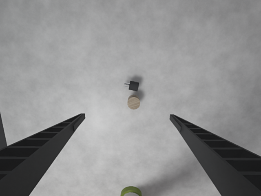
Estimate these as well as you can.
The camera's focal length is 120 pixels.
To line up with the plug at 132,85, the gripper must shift right.
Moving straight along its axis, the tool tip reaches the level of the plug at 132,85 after 25.1 cm.
